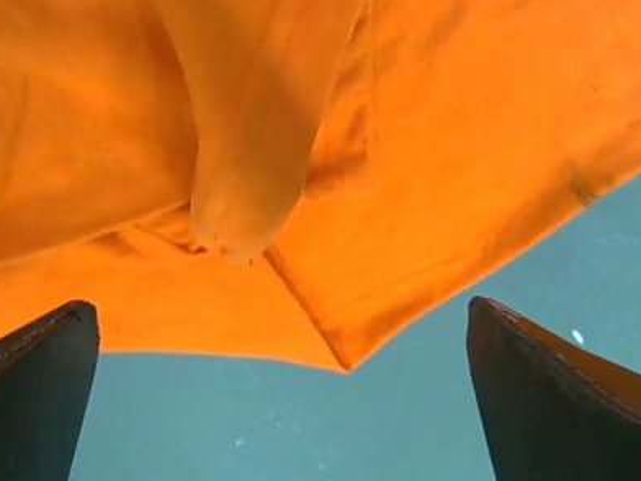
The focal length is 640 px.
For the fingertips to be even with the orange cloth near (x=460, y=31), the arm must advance 7.8 cm.
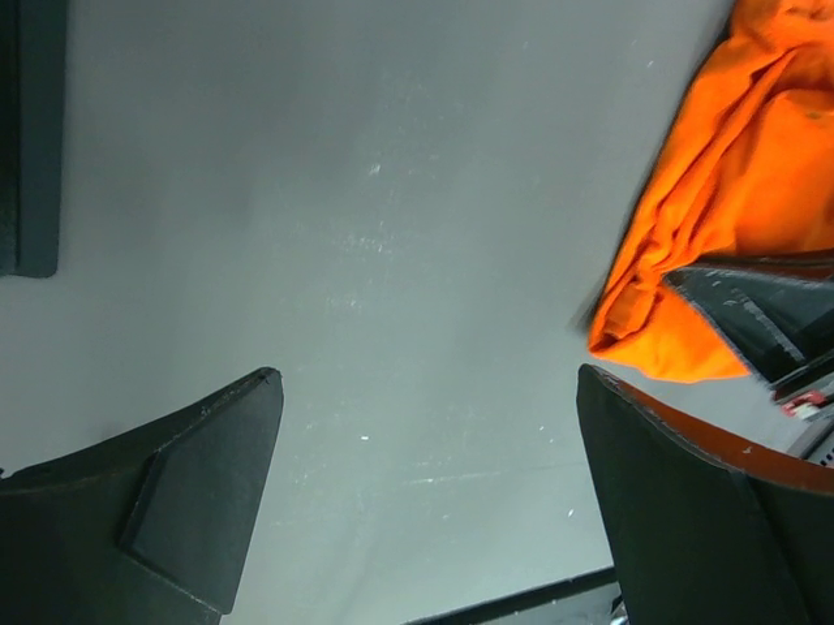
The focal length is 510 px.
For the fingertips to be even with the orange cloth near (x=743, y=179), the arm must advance 12.1 cm.
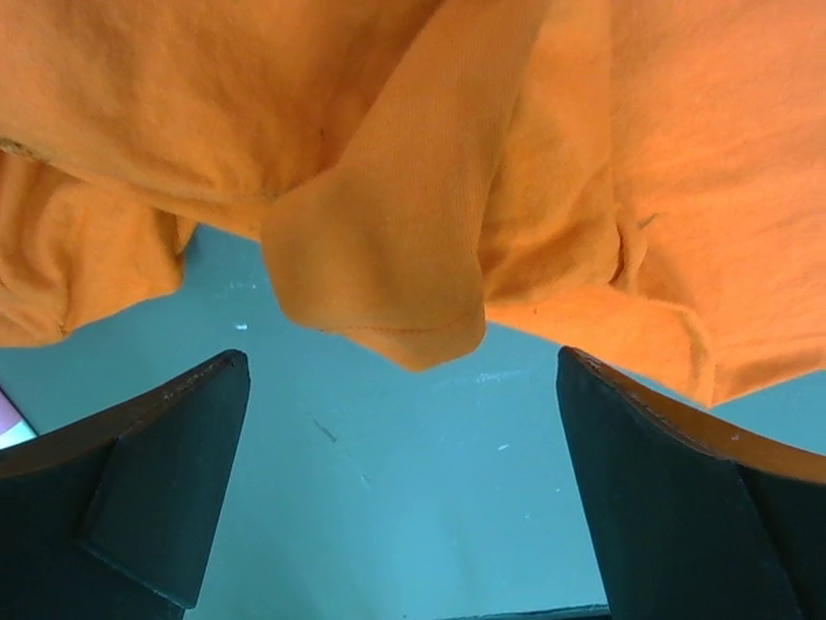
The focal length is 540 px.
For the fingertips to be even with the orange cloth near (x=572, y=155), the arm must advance 3.0 cm.
